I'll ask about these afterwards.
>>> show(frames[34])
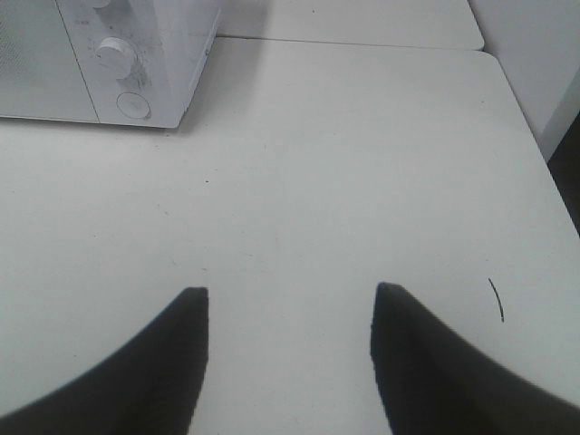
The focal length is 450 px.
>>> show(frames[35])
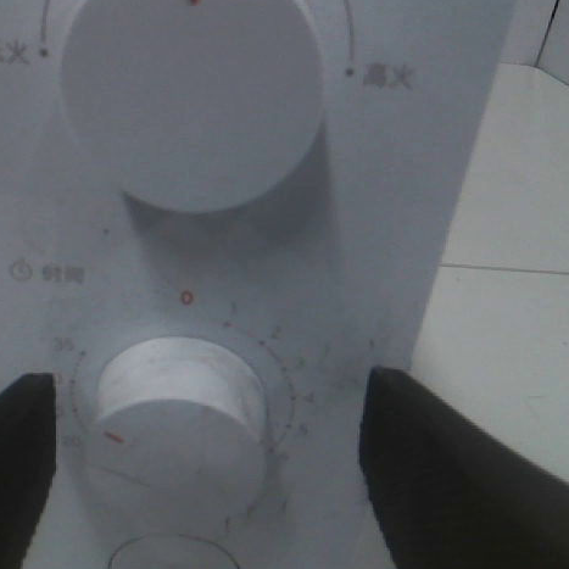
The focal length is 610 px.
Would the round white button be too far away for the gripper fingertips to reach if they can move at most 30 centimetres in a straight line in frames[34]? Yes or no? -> yes
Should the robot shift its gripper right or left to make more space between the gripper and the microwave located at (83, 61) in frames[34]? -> right
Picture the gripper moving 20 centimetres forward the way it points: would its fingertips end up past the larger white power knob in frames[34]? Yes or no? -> no
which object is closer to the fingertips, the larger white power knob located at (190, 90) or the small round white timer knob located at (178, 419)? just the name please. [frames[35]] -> small round white timer knob
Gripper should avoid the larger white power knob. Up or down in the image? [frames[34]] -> down
